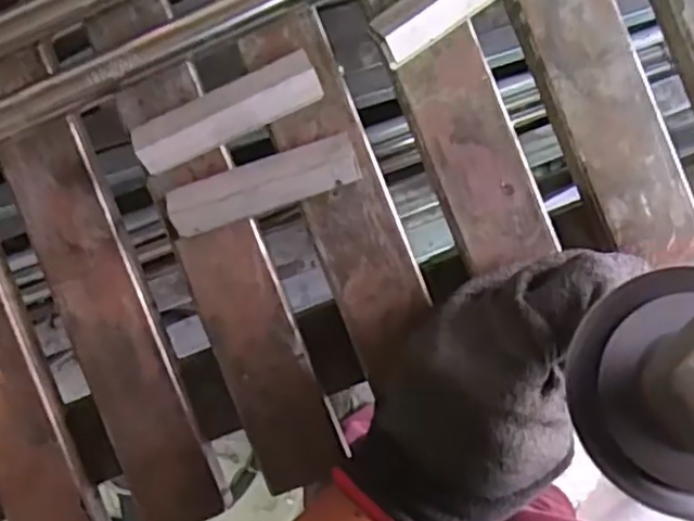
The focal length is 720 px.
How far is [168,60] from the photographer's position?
1.227 ft

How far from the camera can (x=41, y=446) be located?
40.7 centimetres

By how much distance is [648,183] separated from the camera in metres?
0.402

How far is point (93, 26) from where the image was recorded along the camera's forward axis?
391 mm

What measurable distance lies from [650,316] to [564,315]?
1.46 inches

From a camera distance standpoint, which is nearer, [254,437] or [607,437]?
[607,437]

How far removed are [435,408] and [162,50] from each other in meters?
0.230

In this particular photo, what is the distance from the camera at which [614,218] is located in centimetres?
40.4

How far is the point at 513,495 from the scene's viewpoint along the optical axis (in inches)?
13.36

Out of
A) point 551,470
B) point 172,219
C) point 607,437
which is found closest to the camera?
point 607,437

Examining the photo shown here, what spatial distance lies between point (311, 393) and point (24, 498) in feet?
0.581

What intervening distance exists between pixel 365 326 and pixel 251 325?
6.5 cm

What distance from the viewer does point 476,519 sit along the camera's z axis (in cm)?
34.3

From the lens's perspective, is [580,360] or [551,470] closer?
[580,360]

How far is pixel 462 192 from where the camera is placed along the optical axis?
40.3 centimetres

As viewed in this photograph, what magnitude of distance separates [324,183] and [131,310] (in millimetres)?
131

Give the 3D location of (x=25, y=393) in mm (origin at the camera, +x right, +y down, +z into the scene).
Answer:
(-185, 76, 404)

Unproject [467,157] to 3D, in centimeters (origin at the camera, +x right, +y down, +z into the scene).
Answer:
(6.6, -5.6, 40.1)

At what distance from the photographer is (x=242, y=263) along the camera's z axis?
40.2cm

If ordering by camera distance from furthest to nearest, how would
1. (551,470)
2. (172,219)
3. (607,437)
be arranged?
(172,219) → (551,470) → (607,437)

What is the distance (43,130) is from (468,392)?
27.0 centimetres

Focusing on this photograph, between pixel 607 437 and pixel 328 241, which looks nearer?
pixel 607 437

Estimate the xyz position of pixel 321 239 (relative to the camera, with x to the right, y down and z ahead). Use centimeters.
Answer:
(-1.4, -1.2, 40.2)
